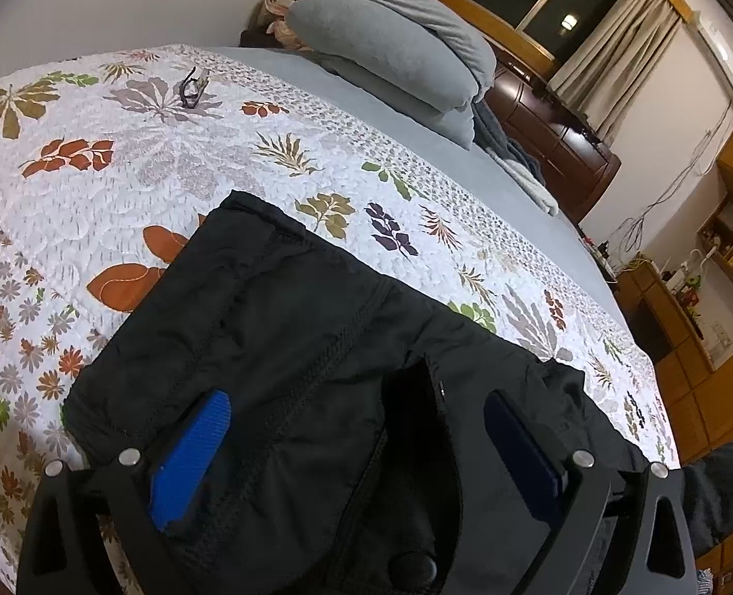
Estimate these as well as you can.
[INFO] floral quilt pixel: 98,216
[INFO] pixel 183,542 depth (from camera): 6.9 centimeters
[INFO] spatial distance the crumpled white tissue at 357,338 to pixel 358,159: No crumpled white tissue visible
